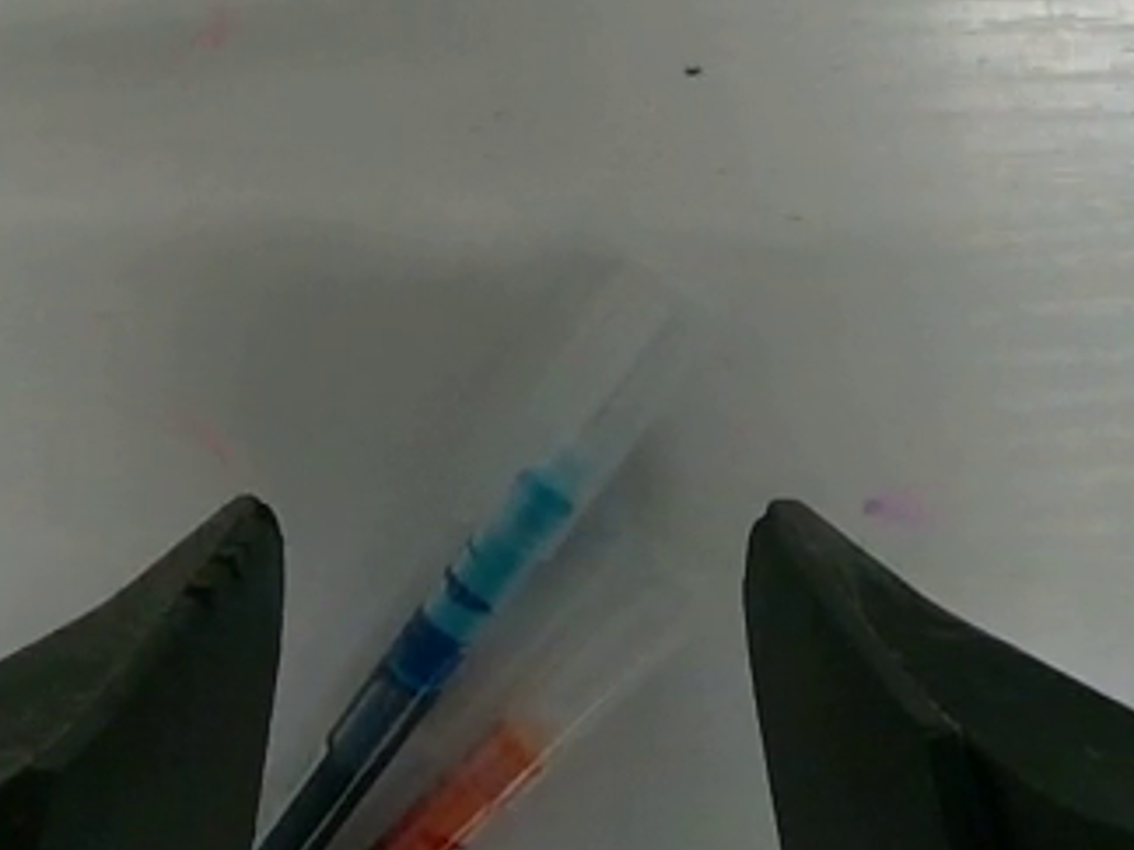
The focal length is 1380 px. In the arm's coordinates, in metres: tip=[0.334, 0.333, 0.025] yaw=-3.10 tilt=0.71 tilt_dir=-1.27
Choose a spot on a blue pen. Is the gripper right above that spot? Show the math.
Blue pen: at (551, 498)
Spot straight below the gripper: (576, 448)
Error right in the picture ~ -0.003 m
Error up in the picture ~ -0.007 m
Picture right, in the arm's axes = (cos(yaw), sin(yaw)) = (cos(-3.10), sin(-3.10)) = (-0.999, -0.042)
Picture up, in the arm's axes = (-sin(yaw), cos(yaw)) = (0.042, -0.999)
Move = error right * picture right + error up * picture up = -0.003 * (-0.999, -0.042) + (-0.007) * (0.042, -0.999) = (0.003, 0.007) m
Goal = tip + move = (0.334, 0.333) + (0.003, 0.007) = (0.337, 0.340) m
Distance to move = sqrt(0.003**2 + 0.007**2) = 0.008 m
Lined up (within 0.02 m)? 0.008 < 0.02, so yes
